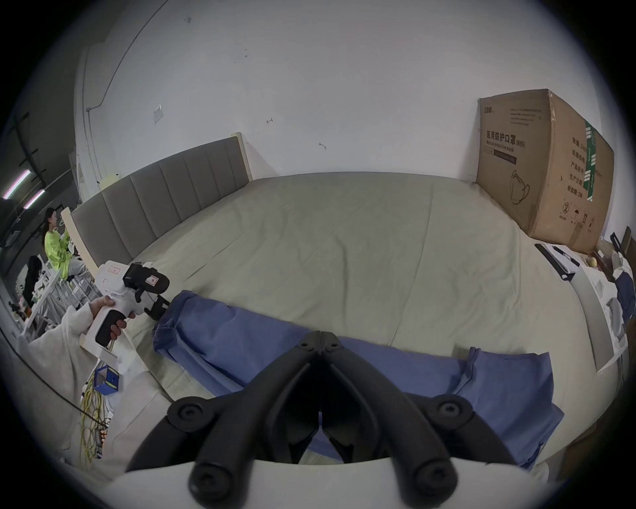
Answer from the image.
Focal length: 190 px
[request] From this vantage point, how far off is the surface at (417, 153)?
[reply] 33.4 in
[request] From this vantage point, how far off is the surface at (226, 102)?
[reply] 37.9 in
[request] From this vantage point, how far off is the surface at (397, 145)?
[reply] 34.0 in
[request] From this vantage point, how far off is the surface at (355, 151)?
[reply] 38.2 in
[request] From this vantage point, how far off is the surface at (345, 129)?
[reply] 35.7 in
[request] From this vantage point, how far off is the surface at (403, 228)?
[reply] 17.8 in
